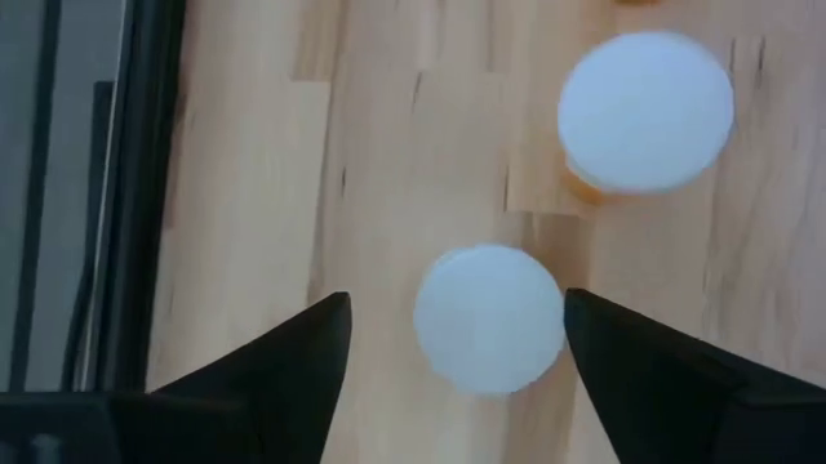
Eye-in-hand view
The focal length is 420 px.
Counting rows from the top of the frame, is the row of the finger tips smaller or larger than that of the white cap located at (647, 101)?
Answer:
The row number is larger for the finger tips.
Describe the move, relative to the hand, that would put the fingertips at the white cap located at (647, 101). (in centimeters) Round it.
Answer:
Using the gripper's own axes, the move from the fingertips to the white cap located at (647, 101) is 5 cm to the right, 5 cm up and 2 cm forward.
